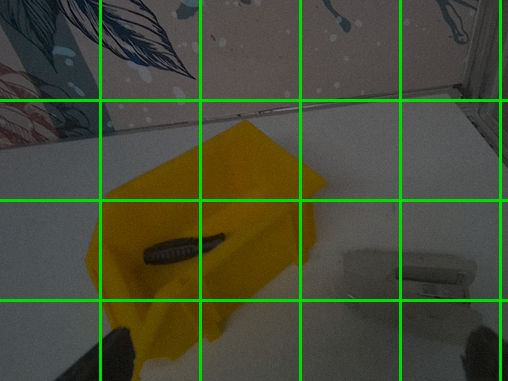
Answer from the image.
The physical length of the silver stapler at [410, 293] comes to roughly 9.3 centimetres.
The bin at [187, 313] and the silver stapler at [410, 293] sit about 15.8 centimetres from each other.
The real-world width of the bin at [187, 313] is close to 13.3 centimetres.
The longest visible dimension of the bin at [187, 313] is 19.4 centimetres.
